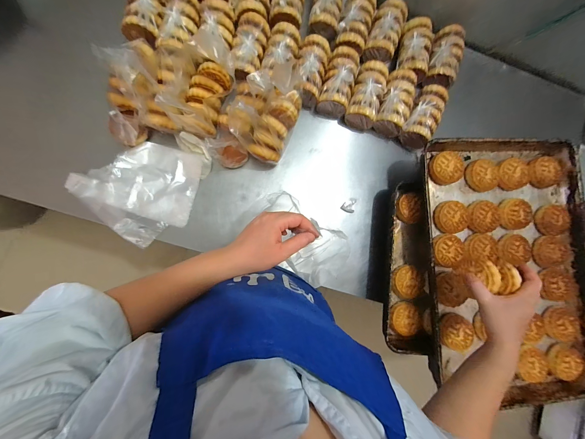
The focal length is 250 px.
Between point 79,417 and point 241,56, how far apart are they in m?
0.635

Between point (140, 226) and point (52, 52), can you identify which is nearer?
point (140, 226)

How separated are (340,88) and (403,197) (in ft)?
0.994

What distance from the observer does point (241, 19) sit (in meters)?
0.585

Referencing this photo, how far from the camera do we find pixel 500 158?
2.068 ft

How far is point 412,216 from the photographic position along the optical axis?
605mm

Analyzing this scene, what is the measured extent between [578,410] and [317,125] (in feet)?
7.003

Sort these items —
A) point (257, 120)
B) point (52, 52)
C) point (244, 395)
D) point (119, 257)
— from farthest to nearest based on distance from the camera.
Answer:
1. point (119, 257)
2. point (52, 52)
3. point (257, 120)
4. point (244, 395)

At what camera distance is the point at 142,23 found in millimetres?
549

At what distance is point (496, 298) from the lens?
41.3 centimetres

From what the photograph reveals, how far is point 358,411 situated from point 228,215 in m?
0.494

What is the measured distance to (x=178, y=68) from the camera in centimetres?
48.6

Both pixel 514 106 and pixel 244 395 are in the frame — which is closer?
pixel 244 395

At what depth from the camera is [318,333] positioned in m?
0.253

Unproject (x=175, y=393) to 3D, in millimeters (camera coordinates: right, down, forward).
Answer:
(-79, 118, 168)

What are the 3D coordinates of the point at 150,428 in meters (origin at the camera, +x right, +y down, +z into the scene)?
(-0.086, 0.126, 0.150)

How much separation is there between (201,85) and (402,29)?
0.547 meters

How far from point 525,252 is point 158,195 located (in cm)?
88.0

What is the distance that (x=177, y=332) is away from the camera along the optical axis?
0.729 ft

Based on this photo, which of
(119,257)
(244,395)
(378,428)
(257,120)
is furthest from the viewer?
(119,257)

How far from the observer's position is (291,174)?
2.112ft

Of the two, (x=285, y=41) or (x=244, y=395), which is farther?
(x=285, y=41)

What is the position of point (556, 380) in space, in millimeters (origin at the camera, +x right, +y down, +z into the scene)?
(629, 384, 592)
